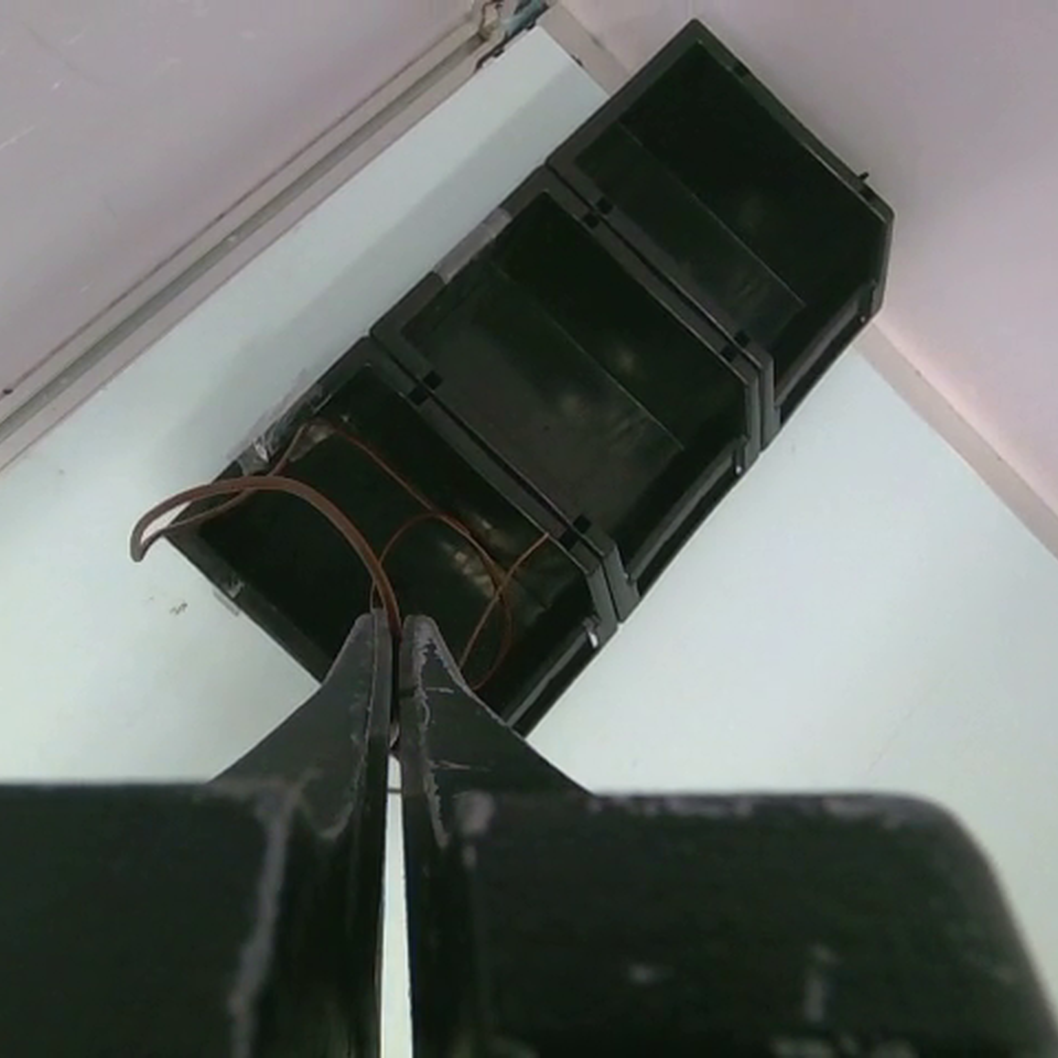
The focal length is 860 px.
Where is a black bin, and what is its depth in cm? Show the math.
Pixel: (704, 175)
Edges: (613, 97), (847, 343)
Size in the image = sqrt((847 - 613)^2 + (343 - 97)^2) = 340 px
Actual size: about 18.5 cm
Distance = focal length * actual size / size in the image = 860 * 18.5 / 340 = 46.8 cm
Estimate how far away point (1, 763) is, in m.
0.395
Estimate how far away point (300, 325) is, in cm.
45.3
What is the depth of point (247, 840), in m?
0.034
